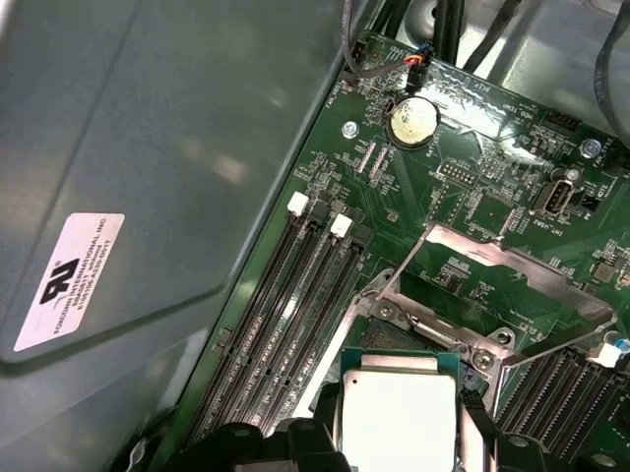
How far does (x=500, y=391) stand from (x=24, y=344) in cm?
17.5

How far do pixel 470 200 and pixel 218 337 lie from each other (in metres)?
0.135

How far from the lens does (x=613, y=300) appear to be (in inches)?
6.42

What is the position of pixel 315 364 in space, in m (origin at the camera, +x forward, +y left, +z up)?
(0.183, -0.001, -0.057)

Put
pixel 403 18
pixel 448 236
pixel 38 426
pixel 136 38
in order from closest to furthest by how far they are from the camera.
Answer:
pixel 136 38
pixel 38 426
pixel 448 236
pixel 403 18

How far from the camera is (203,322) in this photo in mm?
175

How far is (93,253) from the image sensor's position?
0.263 ft

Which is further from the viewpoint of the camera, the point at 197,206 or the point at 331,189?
the point at 331,189

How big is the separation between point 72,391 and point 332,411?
84 mm

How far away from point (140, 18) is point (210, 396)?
17.4 cm

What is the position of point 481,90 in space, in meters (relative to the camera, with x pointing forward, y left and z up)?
(0.167, -0.073, 0.066)

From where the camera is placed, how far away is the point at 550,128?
162mm

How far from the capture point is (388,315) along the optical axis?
17.1cm

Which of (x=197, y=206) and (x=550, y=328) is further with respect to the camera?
(x=550, y=328)

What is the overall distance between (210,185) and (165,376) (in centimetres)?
10.4

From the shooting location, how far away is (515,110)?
0.544 feet

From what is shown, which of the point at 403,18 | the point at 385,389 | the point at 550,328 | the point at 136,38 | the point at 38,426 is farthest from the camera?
the point at 403,18

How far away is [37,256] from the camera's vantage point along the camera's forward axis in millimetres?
66

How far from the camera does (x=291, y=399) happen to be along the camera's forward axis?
186 millimetres

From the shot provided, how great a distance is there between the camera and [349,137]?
17.6cm

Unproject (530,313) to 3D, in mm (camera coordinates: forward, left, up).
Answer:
(168, -94, -30)

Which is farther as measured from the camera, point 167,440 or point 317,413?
point 167,440

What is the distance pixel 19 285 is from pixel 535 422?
0.191 m
